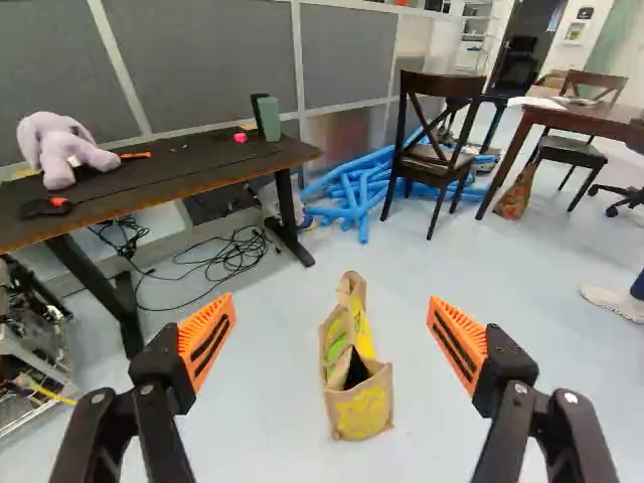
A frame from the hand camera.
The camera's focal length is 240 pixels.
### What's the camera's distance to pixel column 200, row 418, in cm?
Around 84 centimetres

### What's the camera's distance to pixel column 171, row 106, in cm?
Around 115 centimetres

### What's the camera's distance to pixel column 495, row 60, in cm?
Around 568 centimetres

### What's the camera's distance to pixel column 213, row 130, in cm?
Around 127 centimetres

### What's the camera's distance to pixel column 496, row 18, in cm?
Around 525 centimetres

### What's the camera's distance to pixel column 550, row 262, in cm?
Around 145 centimetres

